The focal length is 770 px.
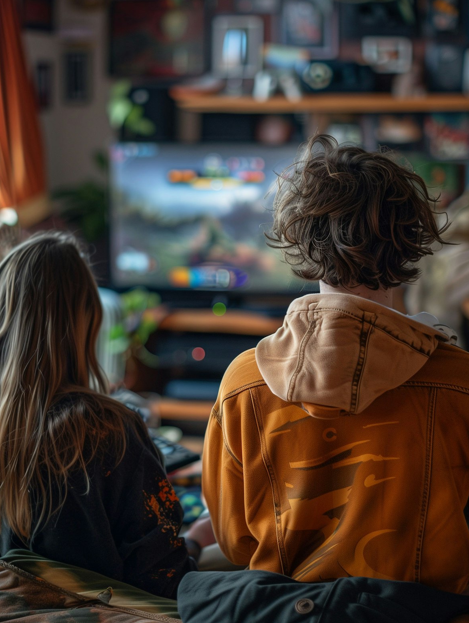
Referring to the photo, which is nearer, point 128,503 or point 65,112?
point 128,503

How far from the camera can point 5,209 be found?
3545 mm

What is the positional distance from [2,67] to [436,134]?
2.14 metres

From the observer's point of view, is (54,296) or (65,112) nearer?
(54,296)

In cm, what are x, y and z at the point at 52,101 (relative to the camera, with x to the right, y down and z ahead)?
(-100, -115, 417)

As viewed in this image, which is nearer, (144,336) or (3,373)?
(3,373)

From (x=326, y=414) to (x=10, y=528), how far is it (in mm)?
616

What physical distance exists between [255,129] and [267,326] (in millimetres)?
1089

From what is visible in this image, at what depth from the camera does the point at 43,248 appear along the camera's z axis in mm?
1381

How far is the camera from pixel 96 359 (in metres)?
1.47

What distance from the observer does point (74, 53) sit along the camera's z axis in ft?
13.6

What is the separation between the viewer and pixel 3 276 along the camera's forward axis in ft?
4.54

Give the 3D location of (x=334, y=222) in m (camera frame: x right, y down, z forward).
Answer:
(0.14, -0.12, 1.06)

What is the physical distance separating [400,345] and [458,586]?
361 mm

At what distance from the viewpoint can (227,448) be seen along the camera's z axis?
1162 mm

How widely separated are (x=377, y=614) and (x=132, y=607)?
399 mm

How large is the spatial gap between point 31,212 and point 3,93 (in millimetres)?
575

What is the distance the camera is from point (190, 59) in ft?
13.2

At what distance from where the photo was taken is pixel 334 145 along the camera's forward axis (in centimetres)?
114

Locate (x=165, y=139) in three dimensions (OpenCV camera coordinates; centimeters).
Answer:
(-35, -87, 387)

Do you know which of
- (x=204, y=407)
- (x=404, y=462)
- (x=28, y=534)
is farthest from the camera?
(x=204, y=407)

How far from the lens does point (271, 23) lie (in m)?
3.93

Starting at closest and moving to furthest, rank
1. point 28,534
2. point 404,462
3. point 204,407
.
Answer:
point 404,462
point 28,534
point 204,407
